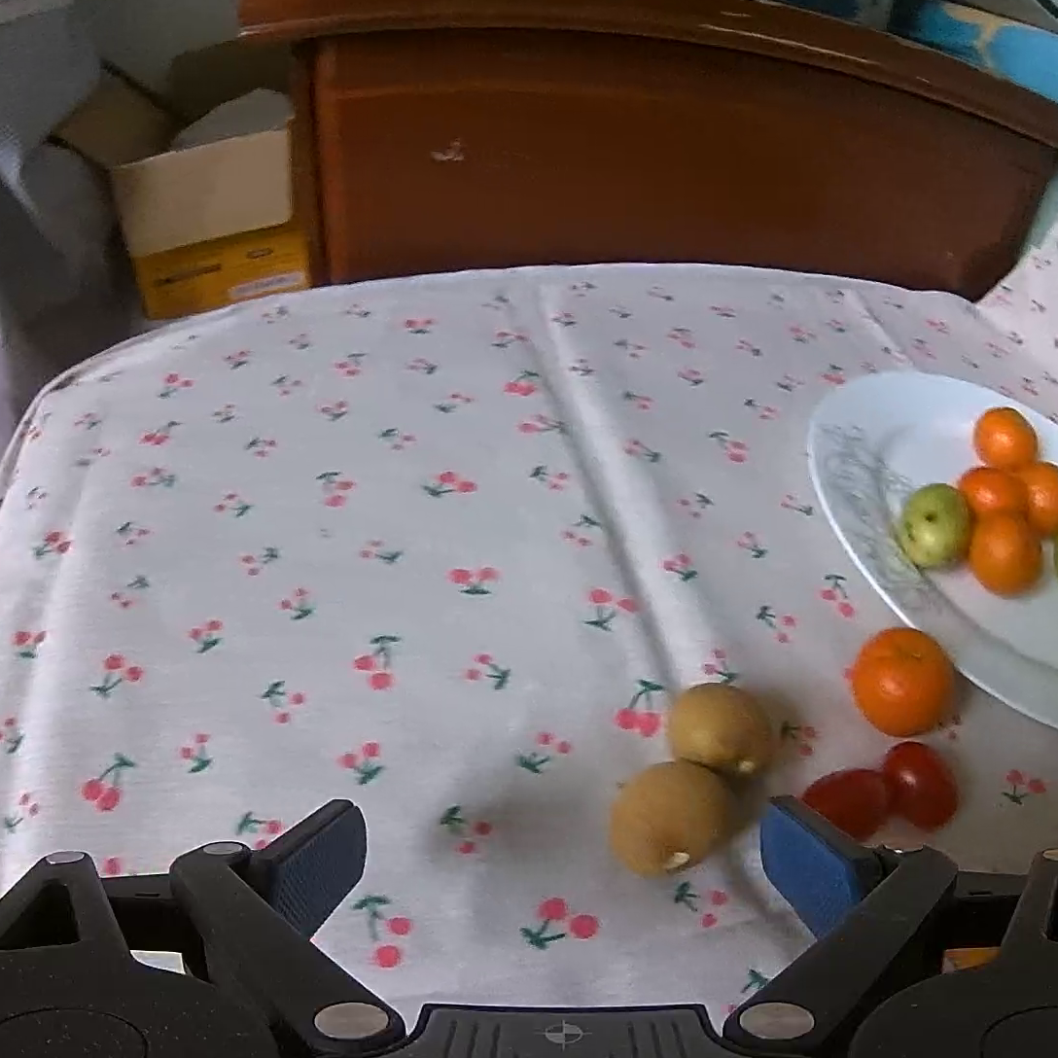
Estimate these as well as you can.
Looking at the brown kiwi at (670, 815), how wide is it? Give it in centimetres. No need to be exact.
Approx. 3cm
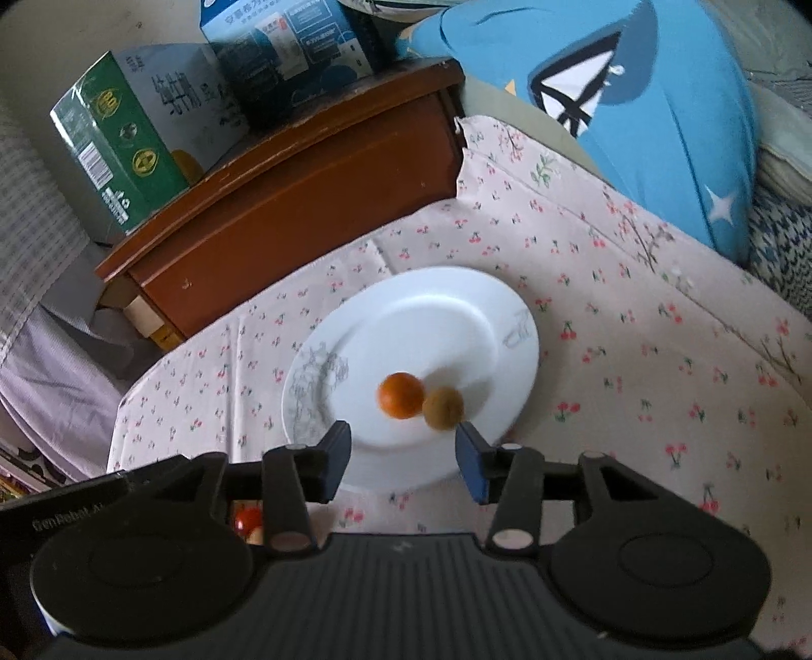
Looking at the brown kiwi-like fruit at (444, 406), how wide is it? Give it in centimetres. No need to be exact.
Approx. 3cm
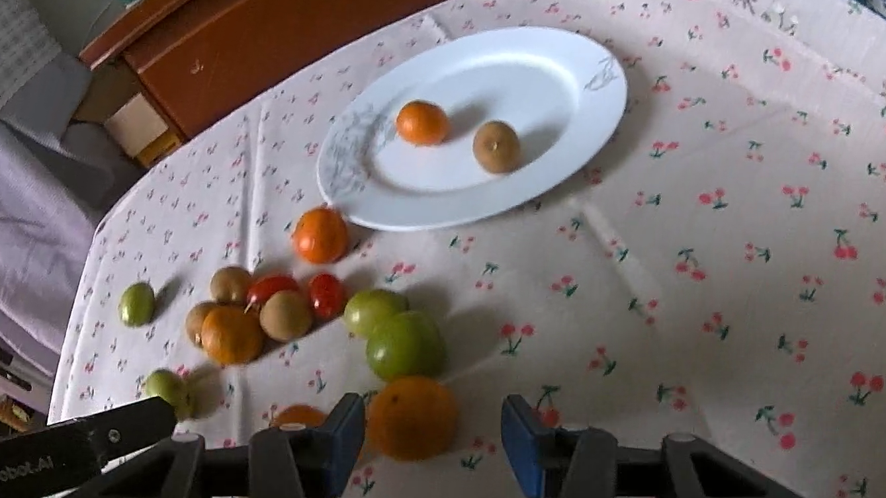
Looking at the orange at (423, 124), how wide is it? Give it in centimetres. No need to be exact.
Approx. 3cm
